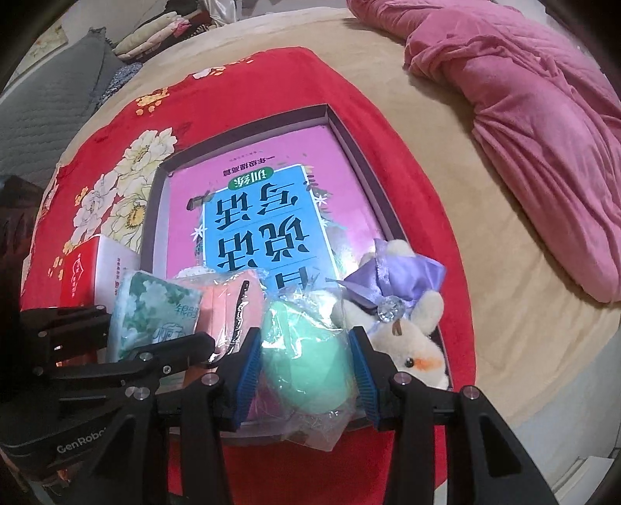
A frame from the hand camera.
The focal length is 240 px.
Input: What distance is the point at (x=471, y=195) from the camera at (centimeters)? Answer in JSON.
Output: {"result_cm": 20.5}
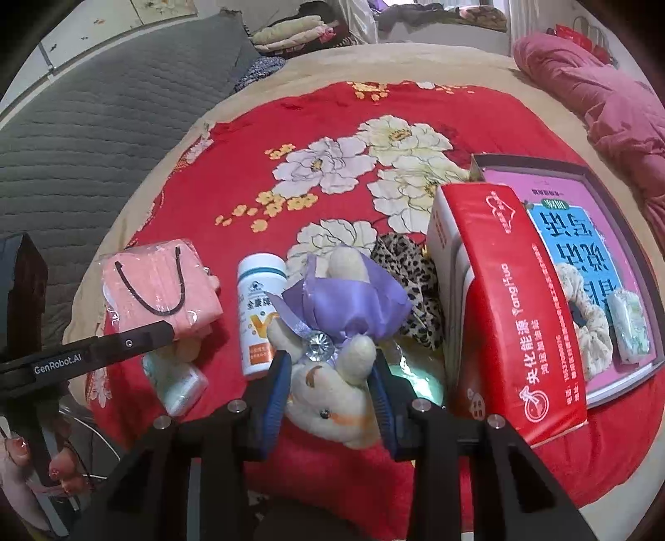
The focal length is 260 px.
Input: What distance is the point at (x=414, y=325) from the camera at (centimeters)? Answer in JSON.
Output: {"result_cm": 15.5}
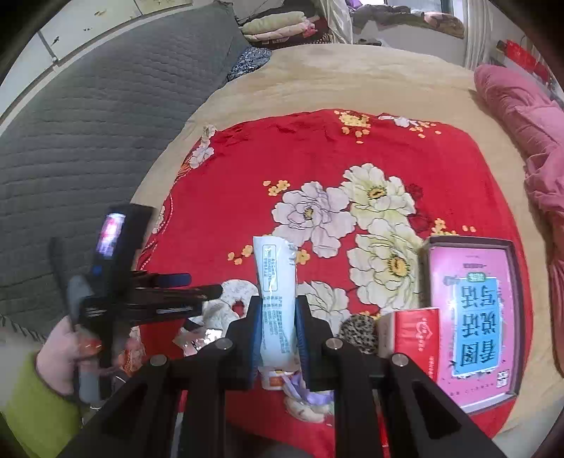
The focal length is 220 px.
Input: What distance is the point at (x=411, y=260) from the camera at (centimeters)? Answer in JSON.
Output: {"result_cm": 31.9}
